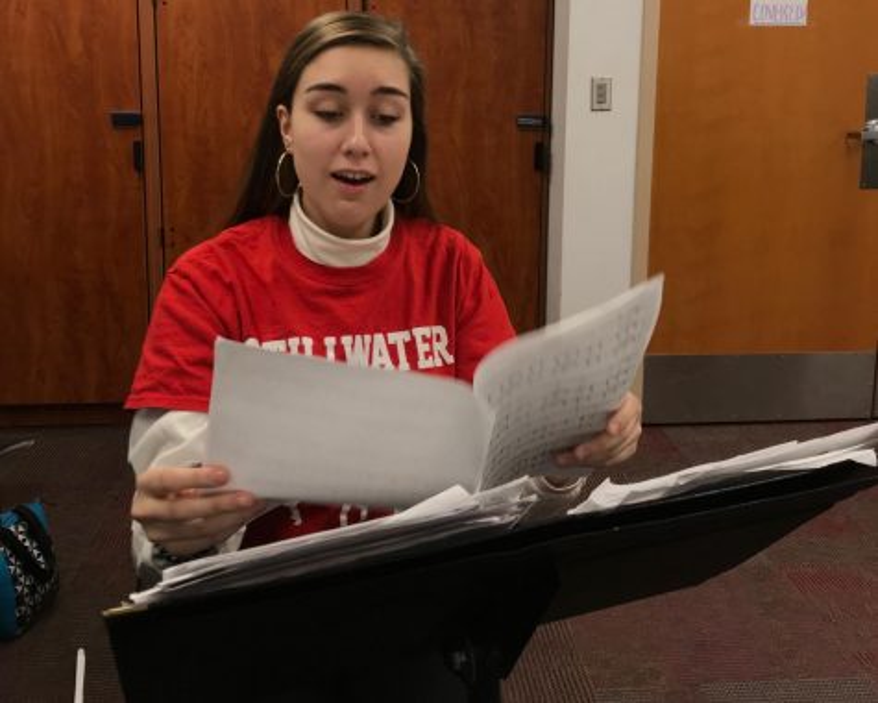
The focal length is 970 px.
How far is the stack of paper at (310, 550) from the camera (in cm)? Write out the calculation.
Edge pixels: (130, 596), (533, 504)
Real size ≈ 25.0 cm
Size in pixels = √((533 − 130)² + (596 − 504)²) = 413 px
Depth = focal length × real size ÷ size in pixels = 970 × 25.0 ÷ 413 = 58.7 cm
